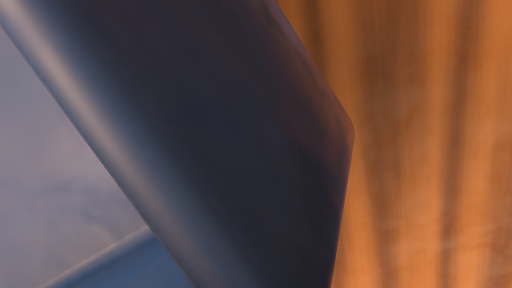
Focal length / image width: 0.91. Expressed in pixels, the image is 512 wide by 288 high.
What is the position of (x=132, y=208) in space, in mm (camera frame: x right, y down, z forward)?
(-52, 27, 197)

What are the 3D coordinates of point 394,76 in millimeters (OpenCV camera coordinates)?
(96, -47, 324)

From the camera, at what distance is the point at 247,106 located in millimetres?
90

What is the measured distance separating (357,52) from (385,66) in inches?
0.89

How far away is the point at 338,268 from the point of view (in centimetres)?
44.4

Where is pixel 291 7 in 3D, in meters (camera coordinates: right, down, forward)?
(0.023, -0.087, 0.298)

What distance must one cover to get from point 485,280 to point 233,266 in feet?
1.502

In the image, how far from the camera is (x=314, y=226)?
0.088 m

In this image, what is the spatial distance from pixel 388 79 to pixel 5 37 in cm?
23.7

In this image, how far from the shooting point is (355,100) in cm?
33.6

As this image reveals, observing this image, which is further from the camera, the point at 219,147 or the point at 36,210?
the point at 36,210

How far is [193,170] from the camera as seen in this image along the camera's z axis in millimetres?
62

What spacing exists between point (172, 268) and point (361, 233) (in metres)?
0.302

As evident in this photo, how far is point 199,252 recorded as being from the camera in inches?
2.38

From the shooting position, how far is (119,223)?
202mm

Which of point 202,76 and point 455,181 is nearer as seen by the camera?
point 202,76

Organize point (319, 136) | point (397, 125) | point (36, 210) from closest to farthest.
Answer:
point (319, 136) → point (36, 210) → point (397, 125)

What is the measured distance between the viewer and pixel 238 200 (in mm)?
68

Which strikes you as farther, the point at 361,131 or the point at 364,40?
the point at 361,131

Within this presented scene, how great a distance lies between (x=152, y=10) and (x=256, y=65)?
0.035 m

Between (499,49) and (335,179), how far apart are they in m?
0.251

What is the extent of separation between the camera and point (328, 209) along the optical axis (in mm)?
99

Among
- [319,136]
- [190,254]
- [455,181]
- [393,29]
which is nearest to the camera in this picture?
[190,254]
